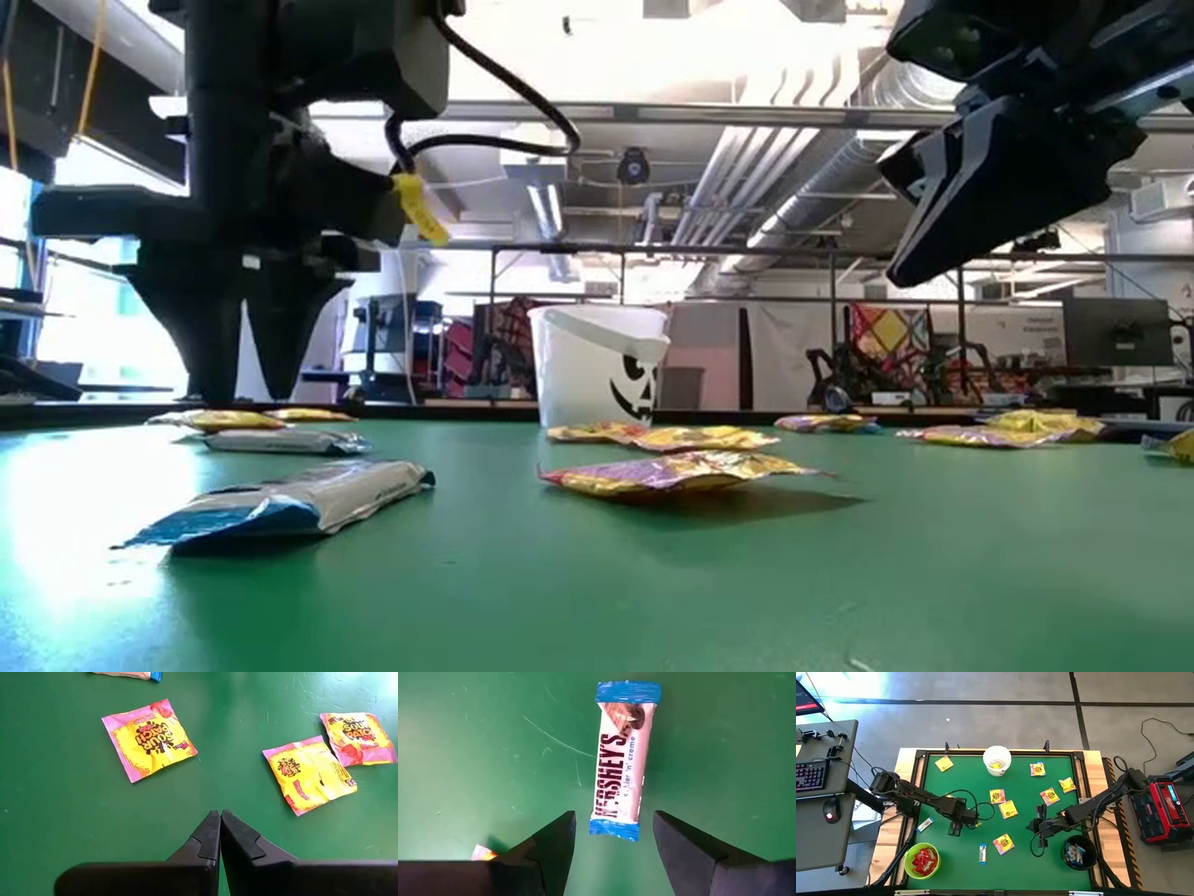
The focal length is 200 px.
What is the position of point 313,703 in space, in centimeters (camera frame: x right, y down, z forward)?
(15.0, -10.8, 27.0)

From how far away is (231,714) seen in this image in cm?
24.6

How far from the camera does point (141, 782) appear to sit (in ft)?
0.657

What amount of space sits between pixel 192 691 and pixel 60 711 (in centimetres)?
15.3

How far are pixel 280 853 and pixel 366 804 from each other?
226 millimetres

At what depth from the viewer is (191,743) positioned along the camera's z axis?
224 millimetres

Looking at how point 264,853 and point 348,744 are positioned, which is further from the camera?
point 348,744

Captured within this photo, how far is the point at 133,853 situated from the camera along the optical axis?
0.578 ft

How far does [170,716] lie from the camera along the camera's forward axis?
0.759 ft

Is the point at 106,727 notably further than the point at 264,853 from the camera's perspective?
Yes

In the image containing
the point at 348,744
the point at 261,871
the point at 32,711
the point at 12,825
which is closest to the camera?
the point at 261,871

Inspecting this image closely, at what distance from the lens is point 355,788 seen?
0.217 m

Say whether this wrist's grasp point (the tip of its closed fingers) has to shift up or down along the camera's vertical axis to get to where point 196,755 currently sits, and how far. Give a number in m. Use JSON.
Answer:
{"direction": "up", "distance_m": 0.049}

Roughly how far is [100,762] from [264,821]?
0.577ft

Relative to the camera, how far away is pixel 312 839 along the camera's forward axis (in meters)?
0.200

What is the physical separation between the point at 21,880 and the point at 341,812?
0.302 metres

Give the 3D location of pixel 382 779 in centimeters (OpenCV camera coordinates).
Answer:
(21.4, -0.6, 23.7)

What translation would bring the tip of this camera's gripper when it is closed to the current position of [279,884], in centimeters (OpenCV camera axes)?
(0.5, 0.2, -6.8)

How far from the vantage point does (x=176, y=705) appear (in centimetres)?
24.1

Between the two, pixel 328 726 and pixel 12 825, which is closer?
pixel 12 825

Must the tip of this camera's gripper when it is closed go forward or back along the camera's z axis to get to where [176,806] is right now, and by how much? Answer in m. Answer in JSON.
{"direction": "forward", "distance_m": 0.087}

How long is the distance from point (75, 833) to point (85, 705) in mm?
143

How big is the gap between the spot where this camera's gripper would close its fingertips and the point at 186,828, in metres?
0.087

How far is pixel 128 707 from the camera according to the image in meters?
0.232

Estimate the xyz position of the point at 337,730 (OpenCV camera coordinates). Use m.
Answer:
(0.170, -0.067, 0.252)

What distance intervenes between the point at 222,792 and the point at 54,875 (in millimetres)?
162

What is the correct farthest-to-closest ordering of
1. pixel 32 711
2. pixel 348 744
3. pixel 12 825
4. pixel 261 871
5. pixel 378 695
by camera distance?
pixel 378 695 → pixel 348 744 → pixel 32 711 → pixel 12 825 → pixel 261 871
